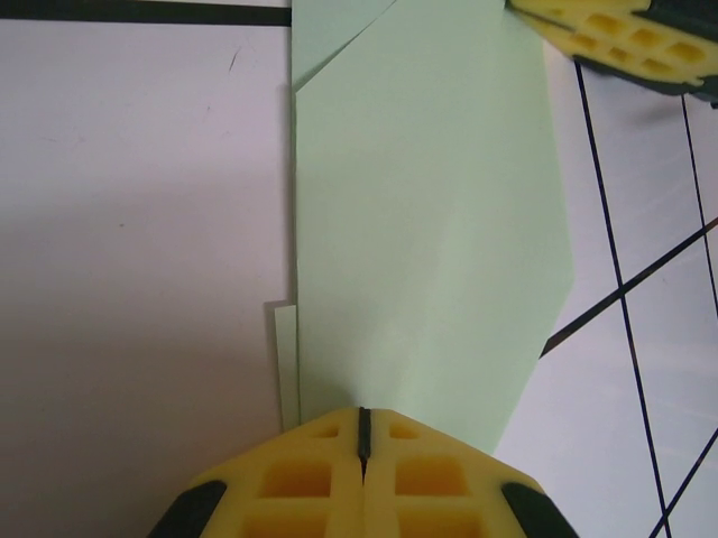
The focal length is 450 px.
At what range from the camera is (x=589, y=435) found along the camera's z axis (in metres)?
0.15

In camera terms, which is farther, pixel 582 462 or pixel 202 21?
pixel 582 462

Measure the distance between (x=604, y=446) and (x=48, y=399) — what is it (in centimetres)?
17.2

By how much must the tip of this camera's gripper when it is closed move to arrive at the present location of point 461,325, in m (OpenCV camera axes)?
(0.027, -0.020, 0.025)

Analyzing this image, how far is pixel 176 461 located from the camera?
0.08 meters

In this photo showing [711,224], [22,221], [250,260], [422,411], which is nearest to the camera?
[22,221]

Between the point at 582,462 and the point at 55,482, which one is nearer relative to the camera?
the point at 55,482

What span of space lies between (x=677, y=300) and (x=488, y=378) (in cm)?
13.9

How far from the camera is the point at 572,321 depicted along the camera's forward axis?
15.1 centimetres

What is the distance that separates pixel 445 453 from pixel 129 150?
72 mm

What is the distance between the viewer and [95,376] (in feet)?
0.23

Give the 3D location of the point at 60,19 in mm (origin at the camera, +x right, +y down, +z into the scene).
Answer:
(-46, -39, 69)

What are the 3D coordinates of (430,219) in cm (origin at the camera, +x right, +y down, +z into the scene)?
(1.9, -1.3, 11.4)

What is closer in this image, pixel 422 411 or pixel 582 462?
pixel 422 411

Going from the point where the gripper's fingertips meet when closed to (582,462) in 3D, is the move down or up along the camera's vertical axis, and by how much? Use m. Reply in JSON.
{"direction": "down", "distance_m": 0.032}

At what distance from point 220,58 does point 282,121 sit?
16mm

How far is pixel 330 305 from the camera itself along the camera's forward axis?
9.5cm

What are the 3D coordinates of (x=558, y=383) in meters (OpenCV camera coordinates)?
(0.066, 0.037, 0.145)

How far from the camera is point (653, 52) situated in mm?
127

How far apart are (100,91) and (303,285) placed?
49 millimetres

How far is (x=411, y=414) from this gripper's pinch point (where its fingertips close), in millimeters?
18

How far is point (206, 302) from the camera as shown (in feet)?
0.26

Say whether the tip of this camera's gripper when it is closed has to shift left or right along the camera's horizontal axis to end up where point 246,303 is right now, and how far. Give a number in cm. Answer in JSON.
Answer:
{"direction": "left", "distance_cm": 2.3}

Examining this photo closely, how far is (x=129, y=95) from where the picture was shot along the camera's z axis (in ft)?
0.24

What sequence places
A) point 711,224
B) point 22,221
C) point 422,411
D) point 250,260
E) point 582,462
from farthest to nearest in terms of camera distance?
point 711,224 > point 582,462 > point 422,411 > point 250,260 > point 22,221

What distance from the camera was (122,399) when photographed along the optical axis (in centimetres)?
7.2
